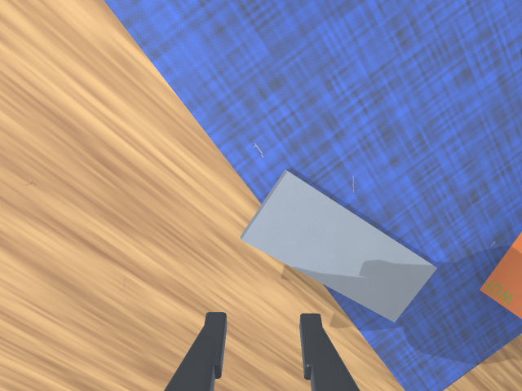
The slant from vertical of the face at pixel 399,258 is 90 degrees.
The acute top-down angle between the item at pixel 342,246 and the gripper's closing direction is 34 degrees.
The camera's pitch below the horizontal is 70 degrees.
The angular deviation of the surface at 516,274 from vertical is 0 degrees.
